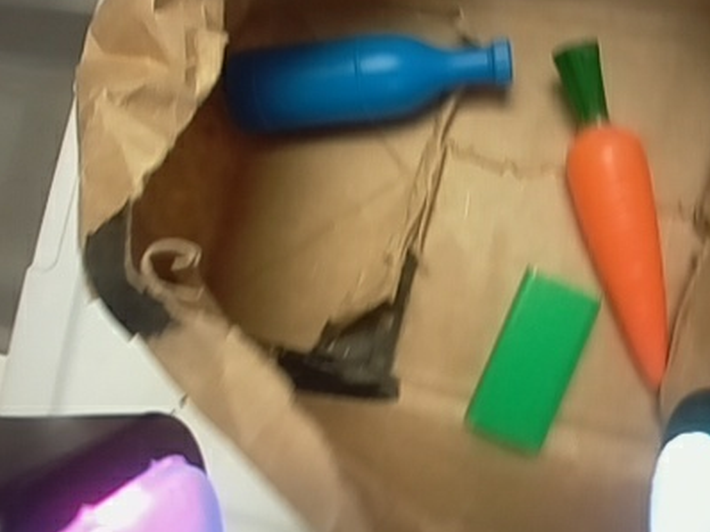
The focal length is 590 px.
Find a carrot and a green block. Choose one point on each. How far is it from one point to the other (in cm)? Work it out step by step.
Carrot: pixel (609, 172), depth ≈ 20.5 cm
Green block: pixel (550, 322), depth ≈ 21.3 cm
Offset across the image ≈ 5.7 cm
Depth offset = 21.3 − 20.5 = 0.8 cm
Total distance = √(offset across the image² + depth offset²) = √(5.7² + 0.8²) = 5.8 cm
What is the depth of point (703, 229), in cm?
22.4
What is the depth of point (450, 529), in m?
0.170
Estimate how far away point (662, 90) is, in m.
0.233
